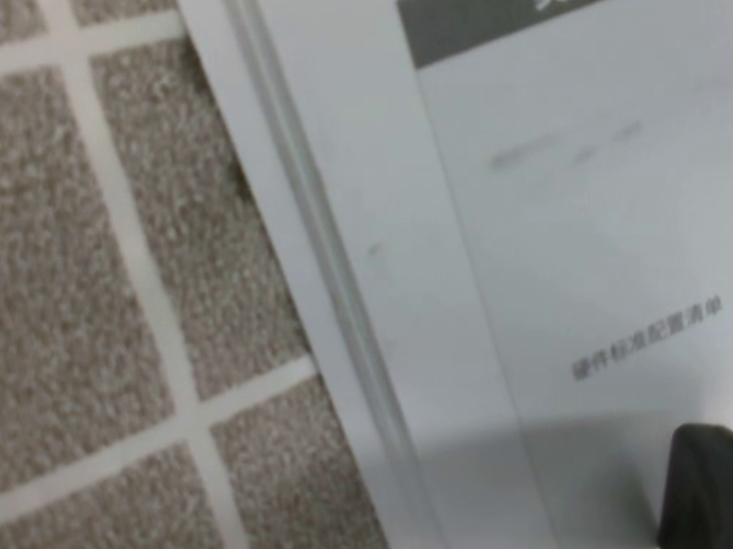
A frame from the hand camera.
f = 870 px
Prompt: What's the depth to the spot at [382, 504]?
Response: around 10.6 cm

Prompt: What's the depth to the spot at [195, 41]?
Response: around 8.9 cm

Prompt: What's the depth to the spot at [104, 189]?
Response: around 8.9 cm

